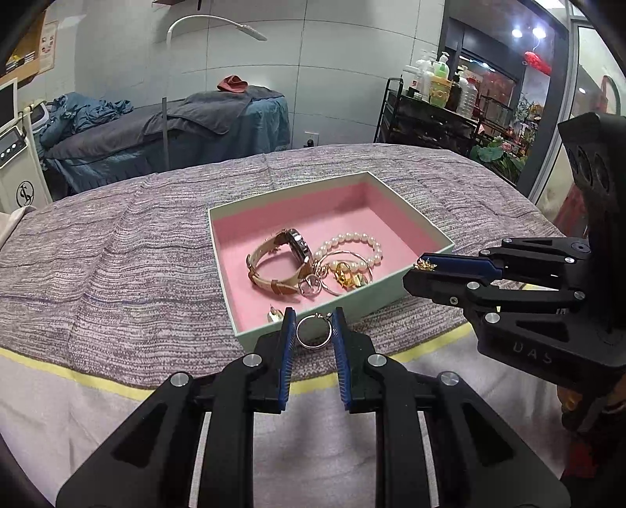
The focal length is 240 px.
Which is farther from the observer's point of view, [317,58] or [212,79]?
[212,79]

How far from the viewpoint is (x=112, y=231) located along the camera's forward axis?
23.9cm

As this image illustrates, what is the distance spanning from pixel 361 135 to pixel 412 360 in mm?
1345

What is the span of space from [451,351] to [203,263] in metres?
0.254

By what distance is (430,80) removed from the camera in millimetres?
650

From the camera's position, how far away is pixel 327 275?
231 millimetres

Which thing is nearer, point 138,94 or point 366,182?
point 366,182

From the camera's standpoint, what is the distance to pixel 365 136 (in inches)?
49.59

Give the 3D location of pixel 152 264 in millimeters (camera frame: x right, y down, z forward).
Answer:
(-171, 13, 217)

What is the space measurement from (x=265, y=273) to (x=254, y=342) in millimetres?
91

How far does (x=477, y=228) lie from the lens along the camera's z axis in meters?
0.288

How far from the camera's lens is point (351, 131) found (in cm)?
124.8

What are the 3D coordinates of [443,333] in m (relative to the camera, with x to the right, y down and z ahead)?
(0.116, 0.072, 0.181)

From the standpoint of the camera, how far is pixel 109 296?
7.10 inches

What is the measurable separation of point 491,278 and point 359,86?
1.322 meters

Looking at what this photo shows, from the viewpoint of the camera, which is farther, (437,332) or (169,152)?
(169,152)

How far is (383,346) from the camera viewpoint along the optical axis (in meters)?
0.177
